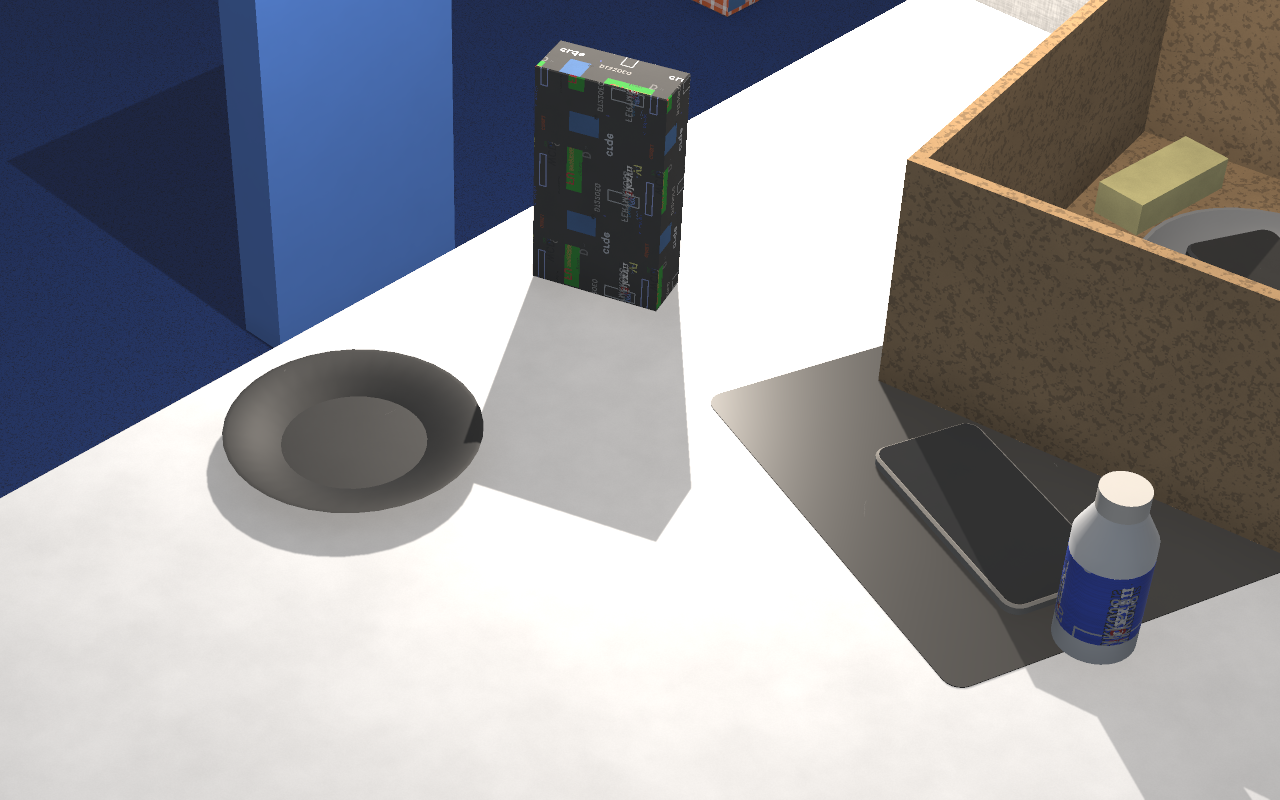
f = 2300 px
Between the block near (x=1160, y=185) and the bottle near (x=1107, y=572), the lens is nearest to the bottle.
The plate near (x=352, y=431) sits 1.4 m from the camera.
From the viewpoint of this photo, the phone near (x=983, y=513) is 1.4 m away.
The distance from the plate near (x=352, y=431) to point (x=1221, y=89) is 0.7 m.
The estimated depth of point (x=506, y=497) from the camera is 1.4 m.
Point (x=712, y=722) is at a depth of 1.3 m.
